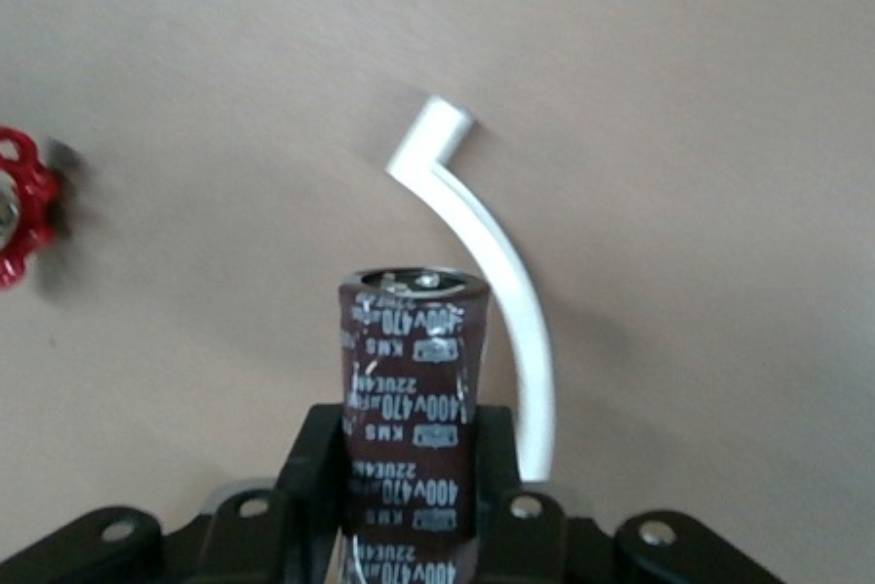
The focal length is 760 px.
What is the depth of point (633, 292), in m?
0.227
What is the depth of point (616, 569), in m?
0.109
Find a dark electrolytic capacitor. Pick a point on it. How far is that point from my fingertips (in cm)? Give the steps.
Where the fingertips would meet: at (408, 476), depth ≈ 16.4 cm
Dark electrolytic capacitor: at (413, 323), depth ≈ 13.7 cm
Ahead = object depth − fingertip depth = 13.7 − 16.4 = -2.7 cm
Right of the fingertips ≈ 0.3 cm
Down from the fingertips ≈ -3.8 cm
Distance = √(ahead² + right² + down²) = √((-2.7)² + 0.3² + (-3.8)²) = 4.7 cm
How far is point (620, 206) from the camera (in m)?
0.226
